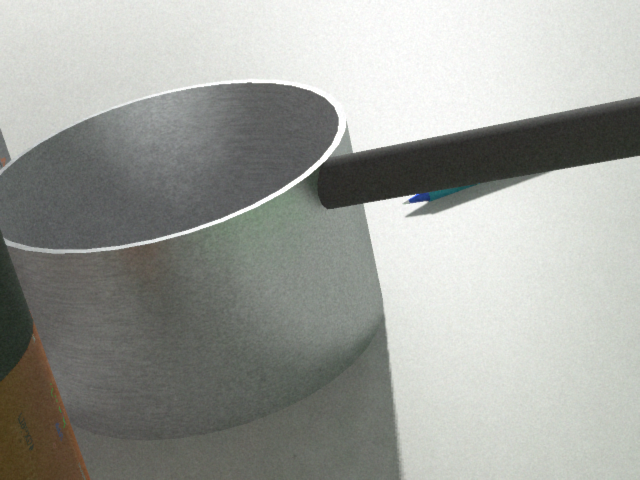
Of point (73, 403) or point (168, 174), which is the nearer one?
point (73, 403)

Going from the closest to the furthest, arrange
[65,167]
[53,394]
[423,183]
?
[53,394] → [423,183] → [65,167]

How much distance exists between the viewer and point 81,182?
753 millimetres

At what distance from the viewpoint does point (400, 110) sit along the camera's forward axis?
917mm

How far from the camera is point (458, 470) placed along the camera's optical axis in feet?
1.928

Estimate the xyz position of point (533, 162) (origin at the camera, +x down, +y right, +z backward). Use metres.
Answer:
(-0.030, 0.082, -0.582)

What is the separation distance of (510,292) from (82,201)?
21.8 centimetres

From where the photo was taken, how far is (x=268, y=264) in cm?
62.5

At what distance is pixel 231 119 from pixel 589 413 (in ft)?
0.826

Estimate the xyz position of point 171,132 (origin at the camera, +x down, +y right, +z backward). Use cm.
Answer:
(-5.4, -7.5, -76.3)

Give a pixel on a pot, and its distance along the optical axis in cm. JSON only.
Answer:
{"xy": [243, 274], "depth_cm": 62.1}

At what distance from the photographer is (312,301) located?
2.118ft

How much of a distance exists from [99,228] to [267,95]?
0.110 metres

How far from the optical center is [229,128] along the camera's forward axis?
759mm

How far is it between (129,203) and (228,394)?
16.4 cm

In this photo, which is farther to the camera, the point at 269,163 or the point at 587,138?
the point at 269,163

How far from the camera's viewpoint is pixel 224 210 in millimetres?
781

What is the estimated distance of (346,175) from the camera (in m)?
0.627
